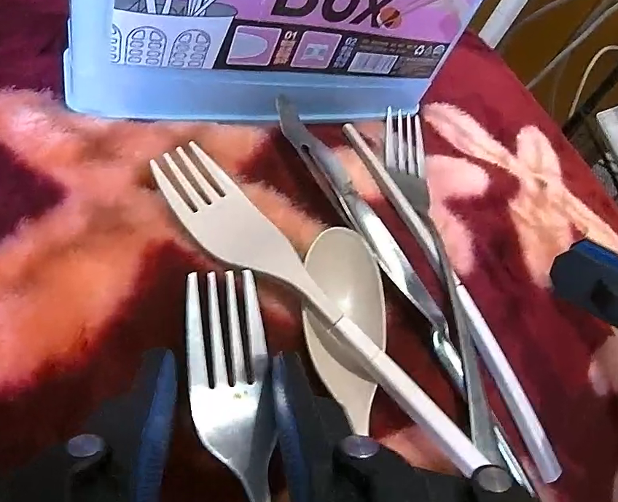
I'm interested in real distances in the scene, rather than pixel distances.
How far is the point at (x=358, y=479) away from the point at (x=524, y=6)? Round it.
Answer: 1.61 meters.
Which is further into the scene, the point at (x=213, y=500) or the point at (x=167, y=121)?
Answer: The point at (x=167, y=121).
Compare the point at (x=524, y=6) with the point at (x=358, y=479): which one is closer to the camera?
Answer: The point at (x=358, y=479).
